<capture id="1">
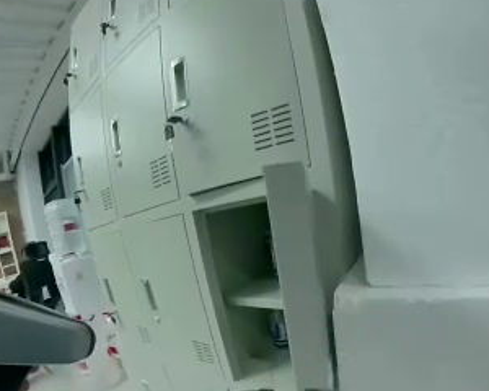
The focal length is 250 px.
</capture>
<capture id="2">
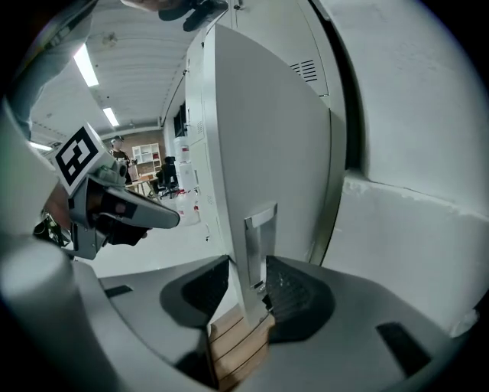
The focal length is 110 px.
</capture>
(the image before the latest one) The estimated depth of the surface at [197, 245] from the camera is 49.4 centimetres.
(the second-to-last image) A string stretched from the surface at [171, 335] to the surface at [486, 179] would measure 73.6 centimetres.
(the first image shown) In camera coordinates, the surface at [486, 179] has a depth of 19.2 centimetres.
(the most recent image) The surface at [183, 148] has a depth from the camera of 175.3 centimetres.
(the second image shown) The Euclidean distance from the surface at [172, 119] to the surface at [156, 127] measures 96.3 centimetres.
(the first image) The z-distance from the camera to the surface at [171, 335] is 60.2 centimetres.
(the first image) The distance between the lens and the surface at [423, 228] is 23.0 centimetres.
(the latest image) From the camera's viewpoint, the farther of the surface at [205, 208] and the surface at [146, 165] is the surface at [146, 165].
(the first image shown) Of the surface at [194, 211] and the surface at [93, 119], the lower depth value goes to the surface at [194, 211].
